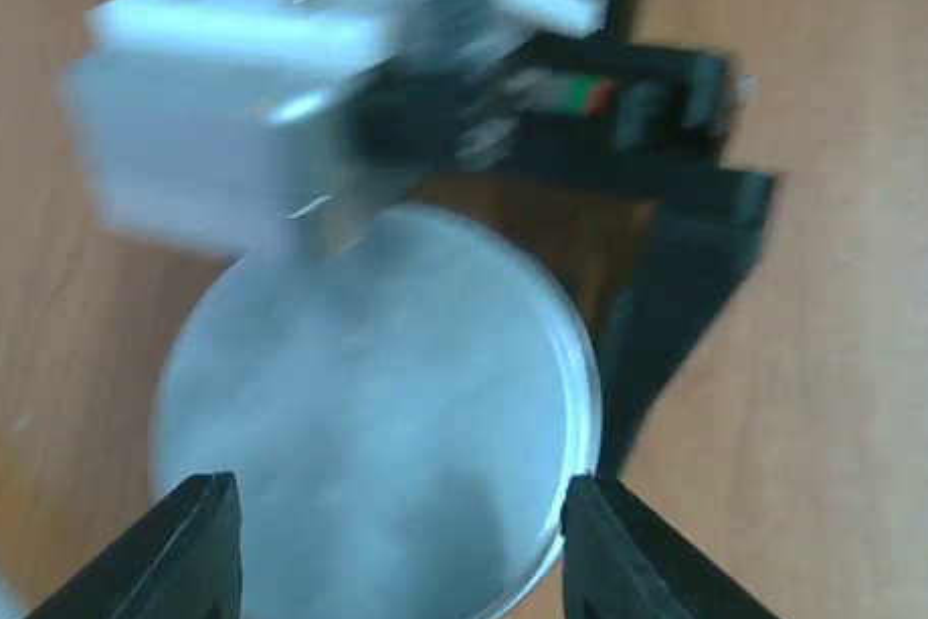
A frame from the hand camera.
<question>What's the remaining forward stroke to the round metal lid @ [395, 397]? (Unit: cm) Answer in a sentence.</question>
<answer>It's 4.7 centimetres.</answer>
